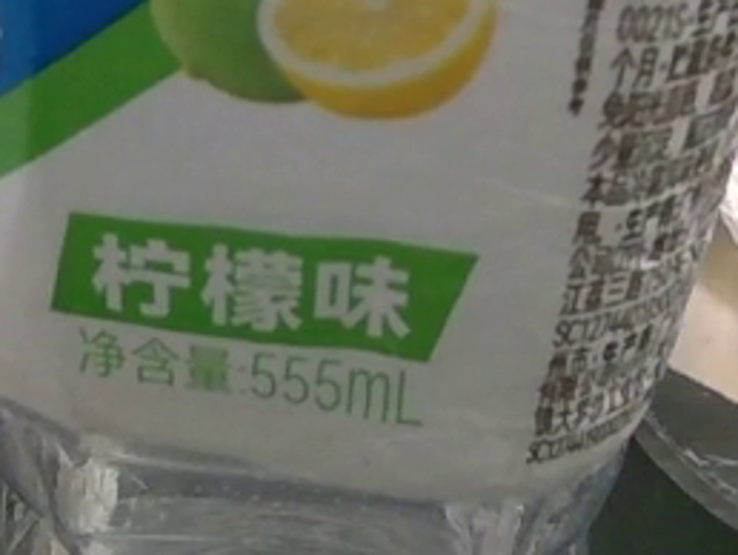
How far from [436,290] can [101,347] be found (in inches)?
0.98

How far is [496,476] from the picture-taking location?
89mm

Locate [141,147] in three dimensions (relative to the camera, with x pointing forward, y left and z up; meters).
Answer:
(0.072, 0.015, 0.009)

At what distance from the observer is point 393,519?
92 millimetres

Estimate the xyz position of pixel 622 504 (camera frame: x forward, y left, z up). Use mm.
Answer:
(96, -21, -19)

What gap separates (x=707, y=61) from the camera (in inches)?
2.82

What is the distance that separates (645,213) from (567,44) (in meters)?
0.015

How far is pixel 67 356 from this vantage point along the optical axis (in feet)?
0.272

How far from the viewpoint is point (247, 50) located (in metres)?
0.067

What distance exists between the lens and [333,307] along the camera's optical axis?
0.079m

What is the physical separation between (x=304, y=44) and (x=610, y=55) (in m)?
0.019

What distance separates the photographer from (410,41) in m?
0.067

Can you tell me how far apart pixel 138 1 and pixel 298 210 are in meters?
0.017

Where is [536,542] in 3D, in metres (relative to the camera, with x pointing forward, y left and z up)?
(0.096, -0.014, -0.022)

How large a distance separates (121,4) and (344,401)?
3.4cm

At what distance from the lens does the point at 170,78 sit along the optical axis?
6.9 centimetres

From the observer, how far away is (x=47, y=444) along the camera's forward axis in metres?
0.091
